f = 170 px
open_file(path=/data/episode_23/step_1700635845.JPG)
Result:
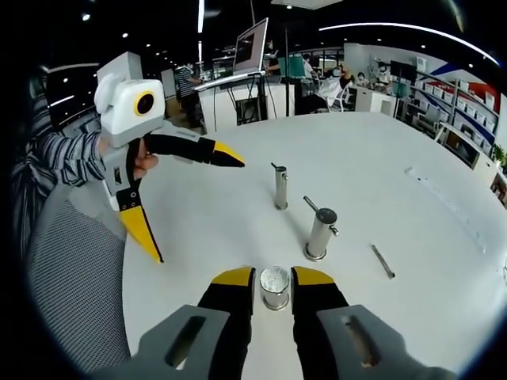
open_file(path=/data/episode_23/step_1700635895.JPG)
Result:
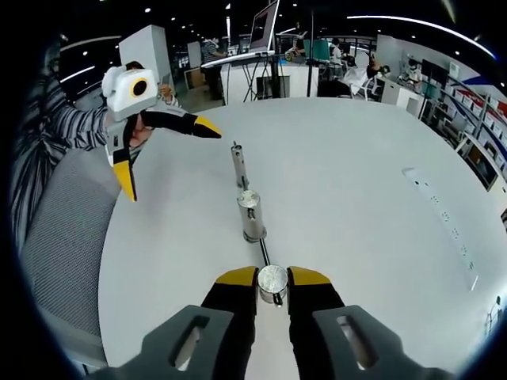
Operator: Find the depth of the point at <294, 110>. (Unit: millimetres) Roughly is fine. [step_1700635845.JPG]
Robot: about 2027 millimetres
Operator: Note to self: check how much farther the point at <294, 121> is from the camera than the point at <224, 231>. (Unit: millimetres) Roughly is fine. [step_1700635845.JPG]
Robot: about 313 millimetres
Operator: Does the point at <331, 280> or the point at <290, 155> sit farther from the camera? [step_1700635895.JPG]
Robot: the point at <290, 155>
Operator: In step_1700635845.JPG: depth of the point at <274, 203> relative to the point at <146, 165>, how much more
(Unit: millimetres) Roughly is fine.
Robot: about 63 millimetres
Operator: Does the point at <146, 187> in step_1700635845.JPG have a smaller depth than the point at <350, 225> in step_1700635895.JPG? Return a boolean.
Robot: false
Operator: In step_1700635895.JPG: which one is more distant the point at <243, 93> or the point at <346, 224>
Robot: the point at <243, 93>
